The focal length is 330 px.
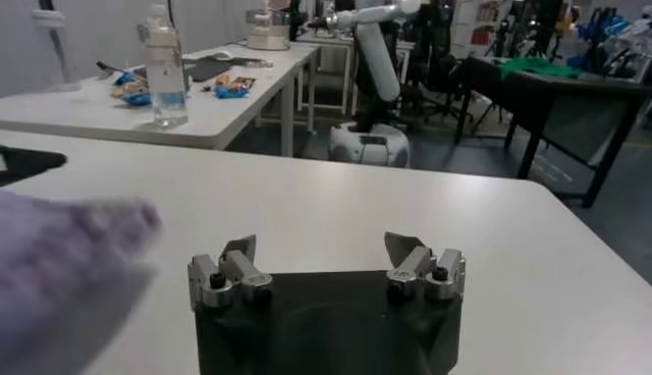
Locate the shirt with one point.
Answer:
[51, 265]

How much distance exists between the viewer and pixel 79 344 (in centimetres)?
26.2
